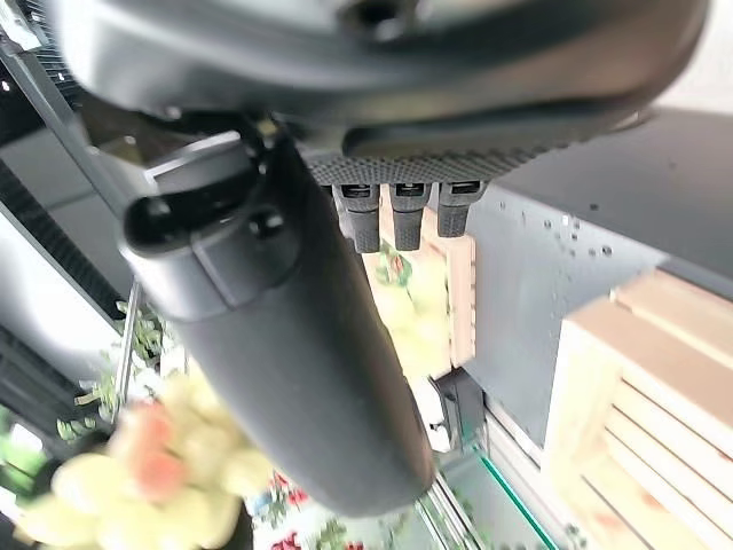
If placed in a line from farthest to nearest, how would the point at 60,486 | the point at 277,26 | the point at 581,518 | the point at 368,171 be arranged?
the point at 581,518 > the point at 60,486 > the point at 368,171 > the point at 277,26

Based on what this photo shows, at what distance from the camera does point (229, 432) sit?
0.584ft

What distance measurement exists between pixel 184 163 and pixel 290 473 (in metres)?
0.062

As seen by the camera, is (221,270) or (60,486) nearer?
(221,270)

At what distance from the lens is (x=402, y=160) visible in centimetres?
7.7

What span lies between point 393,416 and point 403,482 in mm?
19

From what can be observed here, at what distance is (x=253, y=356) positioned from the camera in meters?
0.057

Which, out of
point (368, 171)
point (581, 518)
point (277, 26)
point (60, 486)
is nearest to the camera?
point (277, 26)

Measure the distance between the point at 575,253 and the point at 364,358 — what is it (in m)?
0.533

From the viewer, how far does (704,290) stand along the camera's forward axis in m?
0.349

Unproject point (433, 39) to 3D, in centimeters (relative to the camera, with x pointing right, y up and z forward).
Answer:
(0.9, 3.2, 4.5)

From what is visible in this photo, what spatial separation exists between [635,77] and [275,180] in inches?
2.22

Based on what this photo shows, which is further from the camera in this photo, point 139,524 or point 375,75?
point 139,524

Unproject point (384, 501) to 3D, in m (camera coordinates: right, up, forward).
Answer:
(0.004, -0.049, 0.079)

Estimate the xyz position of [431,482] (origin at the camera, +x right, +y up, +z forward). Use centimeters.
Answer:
(1.7, -5.1, 9.0)

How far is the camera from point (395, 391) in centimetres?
7.5

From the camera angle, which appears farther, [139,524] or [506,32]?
[139,524]

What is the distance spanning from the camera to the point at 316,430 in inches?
2.58

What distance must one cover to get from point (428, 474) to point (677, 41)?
0.316ft

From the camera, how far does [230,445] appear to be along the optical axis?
178mm

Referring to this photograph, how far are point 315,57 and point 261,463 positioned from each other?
17.7cm

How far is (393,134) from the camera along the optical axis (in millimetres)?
58

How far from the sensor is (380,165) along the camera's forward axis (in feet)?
0.251
